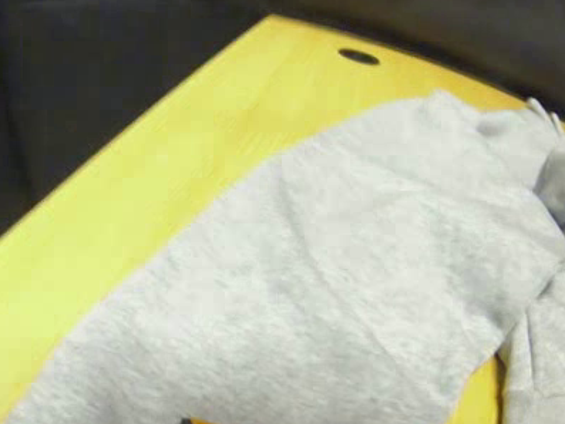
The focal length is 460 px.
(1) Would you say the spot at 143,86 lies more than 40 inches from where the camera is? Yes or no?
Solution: no
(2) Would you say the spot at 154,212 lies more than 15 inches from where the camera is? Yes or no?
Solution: no
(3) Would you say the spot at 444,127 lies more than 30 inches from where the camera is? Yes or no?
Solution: no
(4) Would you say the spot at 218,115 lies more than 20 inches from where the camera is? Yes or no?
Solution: no
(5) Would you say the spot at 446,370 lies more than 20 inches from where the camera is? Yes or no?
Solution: no
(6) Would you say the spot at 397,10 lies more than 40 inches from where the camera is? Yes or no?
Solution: no
